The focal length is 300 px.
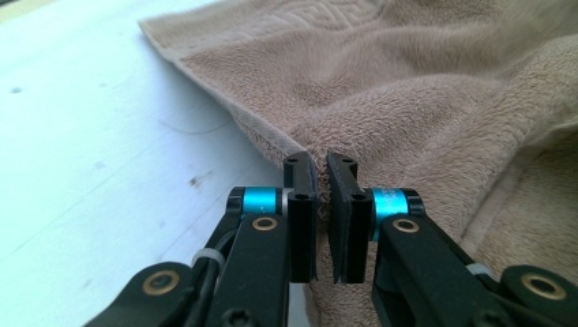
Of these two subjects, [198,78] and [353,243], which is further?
[198,78]

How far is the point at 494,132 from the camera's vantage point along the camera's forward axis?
0.450 ft

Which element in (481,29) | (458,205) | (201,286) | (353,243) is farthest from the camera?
(481,29)

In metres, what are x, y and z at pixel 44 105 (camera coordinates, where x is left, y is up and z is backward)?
(0.163, 0.039, -0.196)

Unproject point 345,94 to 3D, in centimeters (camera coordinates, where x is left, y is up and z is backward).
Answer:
(-3.5, 4.4, -18.7)

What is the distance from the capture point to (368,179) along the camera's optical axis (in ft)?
0.466

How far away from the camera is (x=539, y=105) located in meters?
0.143

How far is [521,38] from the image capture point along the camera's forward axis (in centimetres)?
21.3

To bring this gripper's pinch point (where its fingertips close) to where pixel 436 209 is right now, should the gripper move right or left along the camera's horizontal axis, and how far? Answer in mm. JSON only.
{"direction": "right", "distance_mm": 52}

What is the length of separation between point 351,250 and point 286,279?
0.032 meters

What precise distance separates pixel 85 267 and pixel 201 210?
2.24 inches

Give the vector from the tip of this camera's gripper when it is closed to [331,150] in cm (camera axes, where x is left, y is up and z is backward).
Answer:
(-1.1, 1.4, -3.2)

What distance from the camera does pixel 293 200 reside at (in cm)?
8.0

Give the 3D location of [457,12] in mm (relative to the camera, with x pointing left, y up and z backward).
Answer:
(-126, 113, -220)

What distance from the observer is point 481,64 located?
0.204 metres

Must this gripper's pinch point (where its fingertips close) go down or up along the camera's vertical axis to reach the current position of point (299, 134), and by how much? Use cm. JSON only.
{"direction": "up", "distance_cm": 2.3}

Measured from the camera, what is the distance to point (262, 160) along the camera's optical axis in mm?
170

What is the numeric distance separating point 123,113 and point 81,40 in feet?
0.336

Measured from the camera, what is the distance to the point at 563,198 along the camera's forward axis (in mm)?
132

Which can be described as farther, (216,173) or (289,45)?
(289,45)

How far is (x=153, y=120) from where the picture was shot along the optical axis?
187mm

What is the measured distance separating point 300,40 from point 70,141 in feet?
0.536

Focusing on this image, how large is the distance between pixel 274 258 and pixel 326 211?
50 mm

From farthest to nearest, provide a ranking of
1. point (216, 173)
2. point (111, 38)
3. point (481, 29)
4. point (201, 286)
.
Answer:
point (111, 38) > point (481, 29) > point (216, 173) > point (201, 286)

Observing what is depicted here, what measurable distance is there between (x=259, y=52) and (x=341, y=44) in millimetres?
62

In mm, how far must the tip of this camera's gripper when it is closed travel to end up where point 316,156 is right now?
31

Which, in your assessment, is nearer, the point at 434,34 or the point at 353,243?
the point at 353,243
